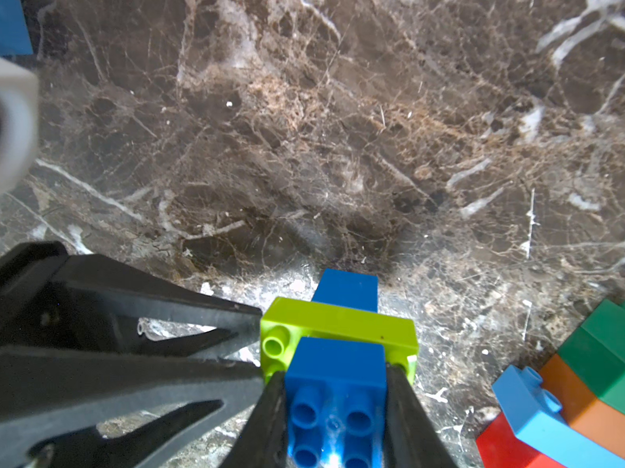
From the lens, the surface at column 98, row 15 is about 15.5 cm away.
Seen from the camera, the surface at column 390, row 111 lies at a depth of 13.3 cm.
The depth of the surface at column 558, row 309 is 13.7 cm.
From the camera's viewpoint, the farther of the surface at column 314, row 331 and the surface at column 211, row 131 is the surface at column 211, row 131.
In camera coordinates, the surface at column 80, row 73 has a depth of 16.6 cm.
